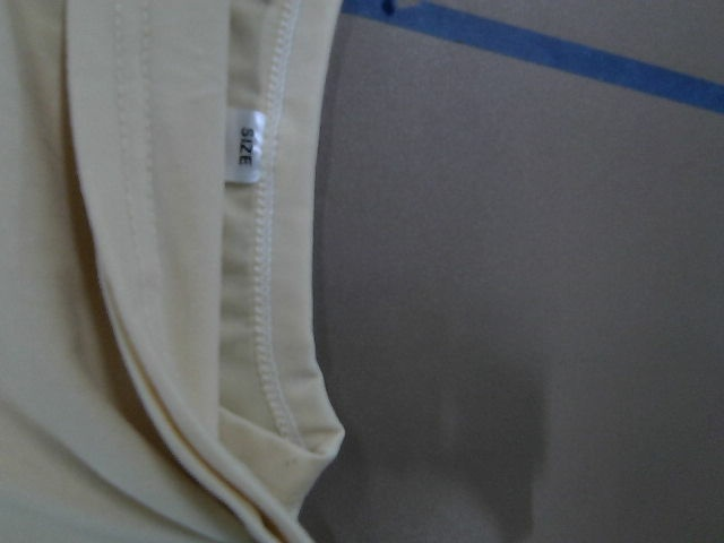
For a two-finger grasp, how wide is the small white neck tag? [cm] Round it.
1 centimeter.

